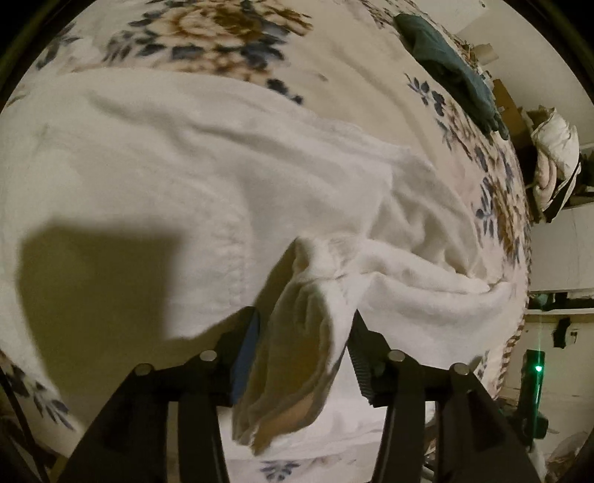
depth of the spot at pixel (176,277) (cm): 9.2
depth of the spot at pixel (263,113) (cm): 11.0
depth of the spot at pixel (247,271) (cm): 10.6
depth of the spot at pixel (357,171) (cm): 13.2
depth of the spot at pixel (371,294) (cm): 11.7
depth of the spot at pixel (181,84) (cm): 9.1
